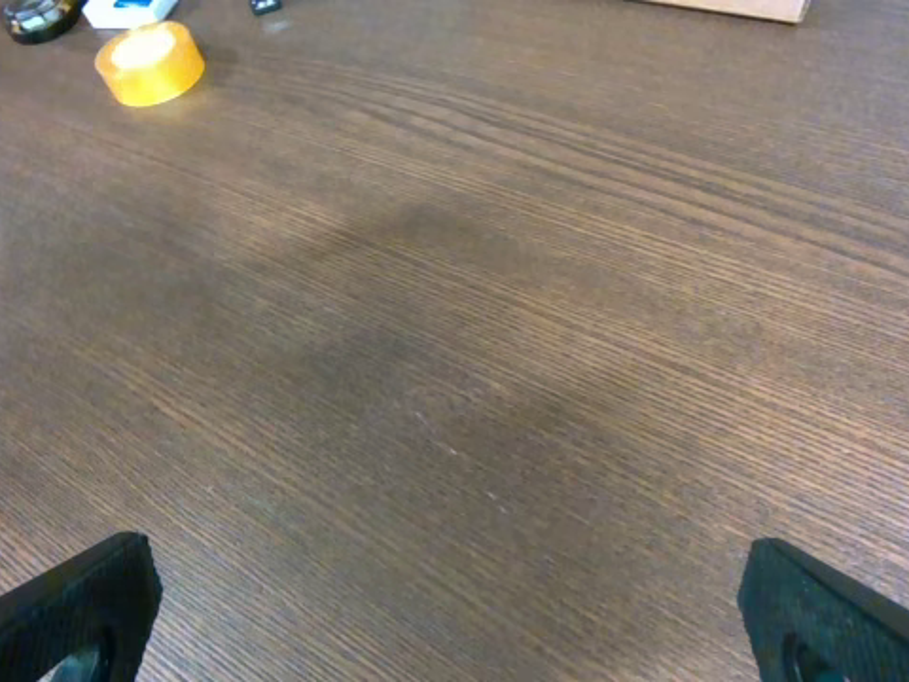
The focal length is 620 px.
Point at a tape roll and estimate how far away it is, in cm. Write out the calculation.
Pixel: (150, 61)
Edge pixels: (107, 84), (195, 44)
Size in pixels = √((195 − 107)² + (84 − 44)²) = 97 px
Actual size ≈ 5.4 cm
Depth = focal length × actual size ÷ size in pixels = 620 × 5.4 ÷ 97 = 34.5 cm
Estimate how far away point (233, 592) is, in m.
0.193
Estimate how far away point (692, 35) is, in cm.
31.7
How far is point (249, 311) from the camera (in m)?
0.255
